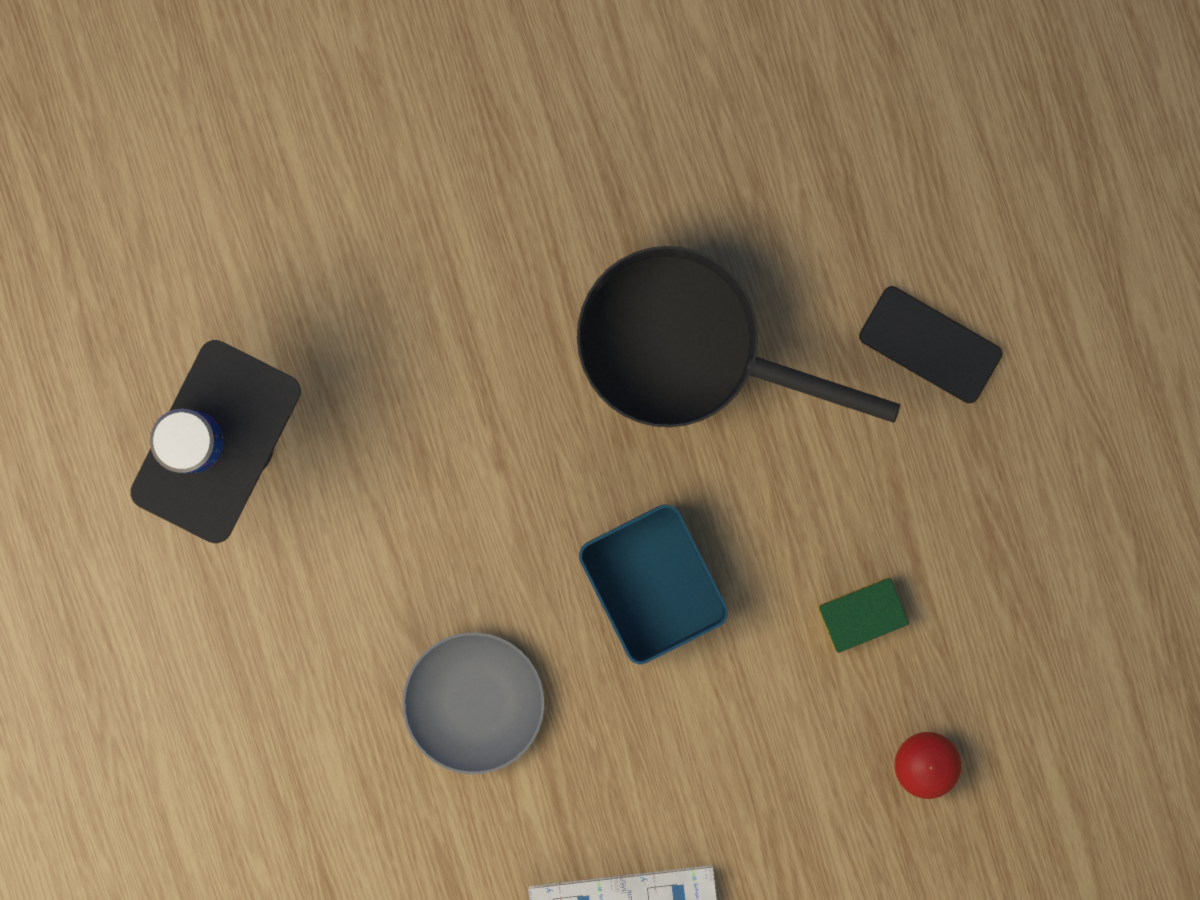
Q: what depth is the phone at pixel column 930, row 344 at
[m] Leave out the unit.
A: 4.8
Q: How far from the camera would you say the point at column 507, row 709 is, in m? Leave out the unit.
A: 4.8
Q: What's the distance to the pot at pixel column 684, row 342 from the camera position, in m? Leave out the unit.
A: 4.8
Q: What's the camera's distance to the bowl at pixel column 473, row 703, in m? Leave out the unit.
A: 4.8
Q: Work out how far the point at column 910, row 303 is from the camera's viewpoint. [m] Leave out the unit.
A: 4.8
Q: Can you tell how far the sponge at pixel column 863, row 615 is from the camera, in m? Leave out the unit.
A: 4.8
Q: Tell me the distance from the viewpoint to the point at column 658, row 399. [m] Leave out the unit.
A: 4.8
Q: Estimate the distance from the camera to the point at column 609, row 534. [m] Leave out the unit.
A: 4.7
